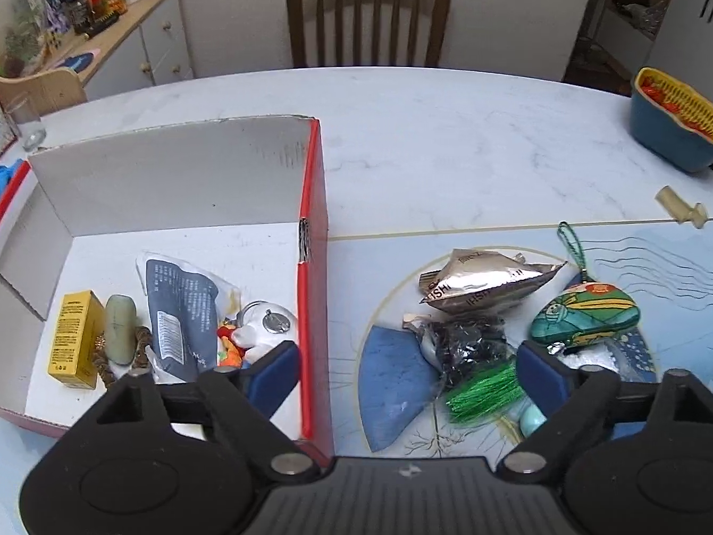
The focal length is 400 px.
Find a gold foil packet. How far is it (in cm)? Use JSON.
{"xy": [476, 279], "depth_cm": 25.8}
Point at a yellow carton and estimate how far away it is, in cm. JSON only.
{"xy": [81, 315], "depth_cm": 22.6}
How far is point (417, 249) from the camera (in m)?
0.34
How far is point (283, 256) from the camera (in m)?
0.32
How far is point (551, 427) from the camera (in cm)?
6.9
